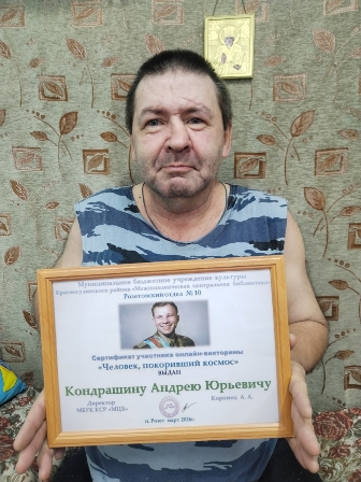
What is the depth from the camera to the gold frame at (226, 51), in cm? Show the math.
Opposite edges: (228, 15), (228, 79)
True size across the view: about 13.8 cm
Apparent size = 79 - 15 = 64 px
Focal length: about 360 px
Distance = focal length * true size / apparent size = 360 * 13.8 / 64 = 77.6 cm
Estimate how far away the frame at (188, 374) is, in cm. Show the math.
Opposite edges: (41, 347), (288, 347)
True size across the view: about 32.9 cm
Apparent size = 288 - 41 = 247 px
Distance = focal length * true size / apparent size = 360 * 32.9 / 247 = 48.0 cm
